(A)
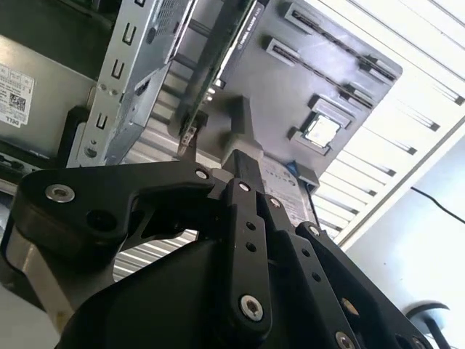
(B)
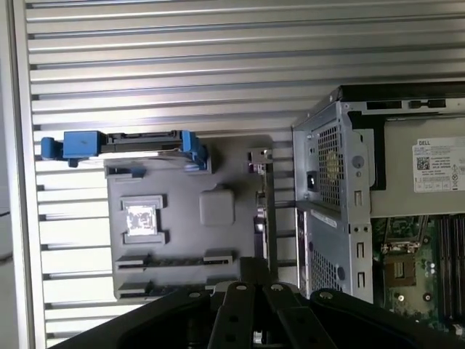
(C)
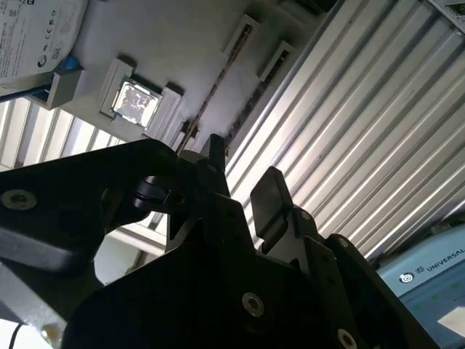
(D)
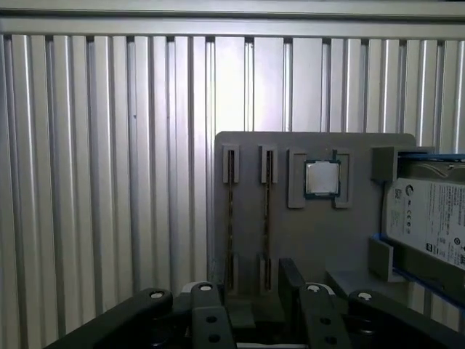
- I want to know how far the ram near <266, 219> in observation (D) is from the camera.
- roughly 28.7 centimeters
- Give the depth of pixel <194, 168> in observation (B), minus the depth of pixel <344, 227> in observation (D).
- 5.5 centimeters
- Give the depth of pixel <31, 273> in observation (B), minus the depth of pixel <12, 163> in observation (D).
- 9.6 centimeters
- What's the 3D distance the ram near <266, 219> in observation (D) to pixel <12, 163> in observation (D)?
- roughly 26.5 centimeters
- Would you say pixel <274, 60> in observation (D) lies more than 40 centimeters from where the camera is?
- nope
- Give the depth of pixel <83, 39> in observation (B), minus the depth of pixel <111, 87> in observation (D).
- 8.8 centimeters
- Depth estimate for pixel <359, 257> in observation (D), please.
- roughly 29.7 centimeters
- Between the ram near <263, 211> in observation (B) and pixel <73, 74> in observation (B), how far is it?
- roughly 30.6 centimeters
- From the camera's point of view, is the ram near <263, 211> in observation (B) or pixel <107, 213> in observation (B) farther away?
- pixel <107, 213> in observation (B)
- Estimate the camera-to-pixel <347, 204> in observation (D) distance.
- roughly 28.3 centimeters
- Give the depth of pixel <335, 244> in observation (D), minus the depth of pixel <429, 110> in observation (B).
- 8.1 centimeters
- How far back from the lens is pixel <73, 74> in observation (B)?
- roughly 37.6 centimeters
